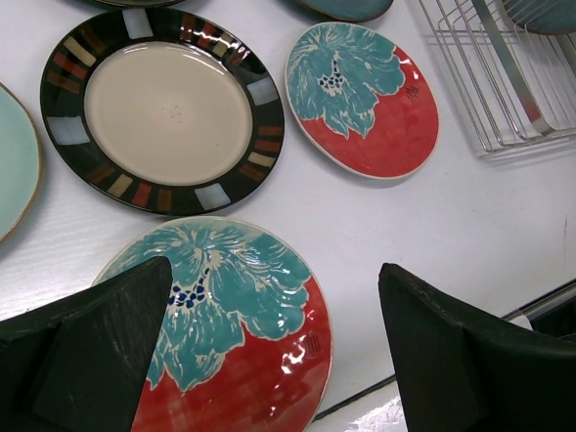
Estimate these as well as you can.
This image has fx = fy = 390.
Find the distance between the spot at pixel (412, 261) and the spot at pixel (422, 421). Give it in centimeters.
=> 36.6 cm
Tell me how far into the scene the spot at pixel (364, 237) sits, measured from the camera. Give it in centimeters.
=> 43.2 cm
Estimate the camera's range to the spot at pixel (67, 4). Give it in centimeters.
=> 37.8 cm
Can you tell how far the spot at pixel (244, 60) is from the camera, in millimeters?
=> 415 mm
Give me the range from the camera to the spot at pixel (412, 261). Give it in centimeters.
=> 44.7 cm
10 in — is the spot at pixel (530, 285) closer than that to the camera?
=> no
